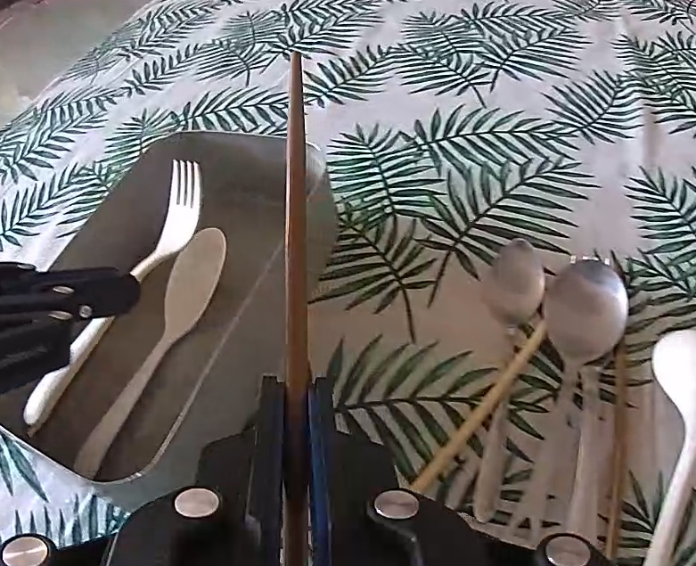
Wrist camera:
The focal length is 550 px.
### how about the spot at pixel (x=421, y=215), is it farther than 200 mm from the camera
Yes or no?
yes

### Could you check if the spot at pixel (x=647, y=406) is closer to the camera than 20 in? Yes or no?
yes

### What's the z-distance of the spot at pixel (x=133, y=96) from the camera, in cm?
47.4 cm

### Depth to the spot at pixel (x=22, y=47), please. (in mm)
665 mm

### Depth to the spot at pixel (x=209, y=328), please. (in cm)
28.7 cm

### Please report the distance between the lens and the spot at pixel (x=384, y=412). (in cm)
24.7 cm

